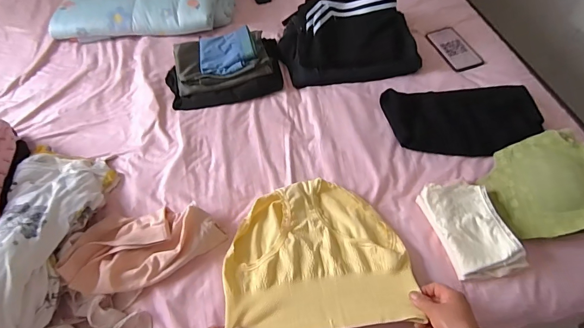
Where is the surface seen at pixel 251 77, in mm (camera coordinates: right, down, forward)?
(-100, -207, 849)

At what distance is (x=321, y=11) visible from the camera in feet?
2.94

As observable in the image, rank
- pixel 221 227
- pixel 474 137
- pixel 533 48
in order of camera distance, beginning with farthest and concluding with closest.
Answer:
1. pixel 533 48
2. pixel 474 137
3. pixel 221 227

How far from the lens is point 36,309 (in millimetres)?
539

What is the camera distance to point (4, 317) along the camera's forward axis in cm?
50.0

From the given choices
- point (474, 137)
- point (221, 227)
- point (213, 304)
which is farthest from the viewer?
point (474, 137)

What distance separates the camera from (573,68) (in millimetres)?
1373

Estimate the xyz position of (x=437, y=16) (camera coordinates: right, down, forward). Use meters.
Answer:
(0.408, -0.416, 1.028)

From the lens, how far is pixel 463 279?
60.9cm

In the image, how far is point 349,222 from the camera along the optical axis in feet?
2.20

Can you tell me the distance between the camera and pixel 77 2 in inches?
41.13

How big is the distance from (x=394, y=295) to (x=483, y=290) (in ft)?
0.53

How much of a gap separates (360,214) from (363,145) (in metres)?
0.17

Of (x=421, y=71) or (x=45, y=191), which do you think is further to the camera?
(x=421, y=71)

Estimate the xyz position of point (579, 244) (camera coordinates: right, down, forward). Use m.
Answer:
(0.478, 0.134, 0.619)

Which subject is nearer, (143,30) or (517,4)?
(143,30)

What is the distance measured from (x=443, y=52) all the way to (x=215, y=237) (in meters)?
0.75

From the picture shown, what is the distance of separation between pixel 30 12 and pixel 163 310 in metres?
1.20

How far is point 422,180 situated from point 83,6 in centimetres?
106.4

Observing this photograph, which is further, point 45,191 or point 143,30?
point 143,30

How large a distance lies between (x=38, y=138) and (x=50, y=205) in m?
0.30

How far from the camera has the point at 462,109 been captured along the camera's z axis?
0.80 meters

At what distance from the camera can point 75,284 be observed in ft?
1.93
